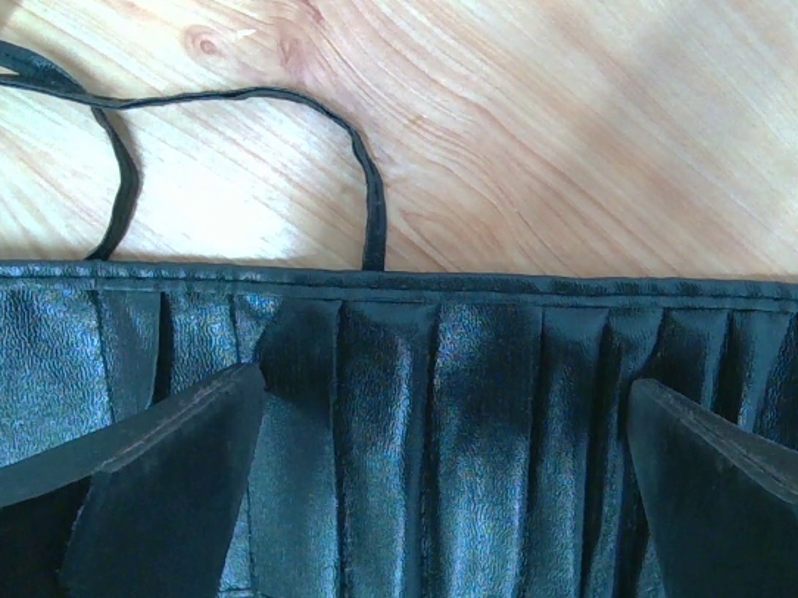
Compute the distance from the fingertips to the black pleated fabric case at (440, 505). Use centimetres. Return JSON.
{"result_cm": 2.6}
